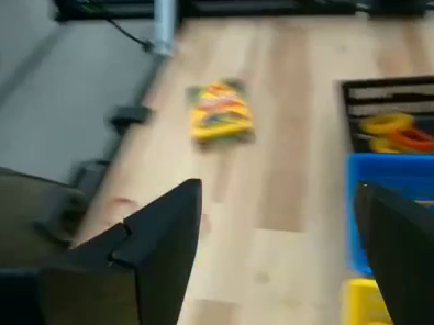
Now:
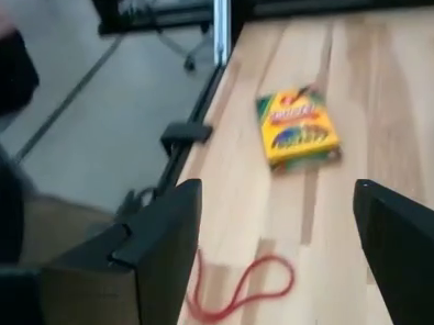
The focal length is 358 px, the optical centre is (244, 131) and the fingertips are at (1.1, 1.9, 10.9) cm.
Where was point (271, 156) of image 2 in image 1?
[200, 135]
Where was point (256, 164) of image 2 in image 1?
[187, 140]
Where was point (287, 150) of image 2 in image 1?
[213, 131]
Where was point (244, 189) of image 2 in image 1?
[176, 160]
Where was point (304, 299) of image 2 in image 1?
[216, 242]
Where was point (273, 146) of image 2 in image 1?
[201, 127]
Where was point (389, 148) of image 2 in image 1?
[289, 131]
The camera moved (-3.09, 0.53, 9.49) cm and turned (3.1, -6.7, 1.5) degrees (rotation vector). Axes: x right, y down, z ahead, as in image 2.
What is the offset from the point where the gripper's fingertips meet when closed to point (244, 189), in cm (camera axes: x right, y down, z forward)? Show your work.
Same point in image 1: (176, 160)
Lens distortion: small
Corrected for the turn = (176, 160) rotated by (-3.1, 6.7, -1.5) degrees = (219, 180)
Shift in x = 219 − 244 = -25 px
Pixels from centre = 219 − 244 = -25 px
Depth = (focal length × move right − pixels from centre × move ahead) / shift = (358 × (-3.09) − (-25) × 9.49) / (-25) = (-1106.22 − (-237.25)) / (-25) = -868.97 / (-25) = 34.8 cm
Right of the camera = (x − centre x) × depth / focal length = (244 − 244) × 34.8 / 358 = 0.0 cm
Down from the camera = (y − centre y) × depth / focal length = (189 − 131) × 34.8 / 358 = 5.6 cm
Offset = (right, down, depth) − fingertips = (0.0, 5.6, 34.8) − (1.1, 1.9, 10.9) = (-1.1, 3.7, 23.9) cm
Is that point where the fingertips would close? no
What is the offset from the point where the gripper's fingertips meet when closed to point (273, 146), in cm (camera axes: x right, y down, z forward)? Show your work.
Same point in image 1: (201, 127)
Lens distortion: small
Corrected for the turn = (201, 127) rotated by (-3.1, 6.7, -1.5) degrees = (243, 147)
Shift in x = 243 − 273 = -30 px
Pixels from centre = 243 − 244 = -1 px
Depth = (focal length × move right − pixels from centre × move ahead) / shift = (358 × (-3.09) − (-1) × 9.49) / (-30) = (-1106.22 − (-9.49)) / (-30) = -1096.73 / (-30) = 36.6 cm
Right of the camera = (x − centre x) × depth / focal length = (273 − 244) × 36.6 / 358 = 3.0 cm
Down from the camera = (y − centre y) × depth / focal length = (146 − 131) × 36.6 / 358 = 1.5 cm
Offset = (right, down, depth) − fingertips = (3.0, 1.5, 36.6) − (1.1, 1.9, 10.9) = (1.9, -0.4, 25.7) cm
Is that point where the fingertips would close? no
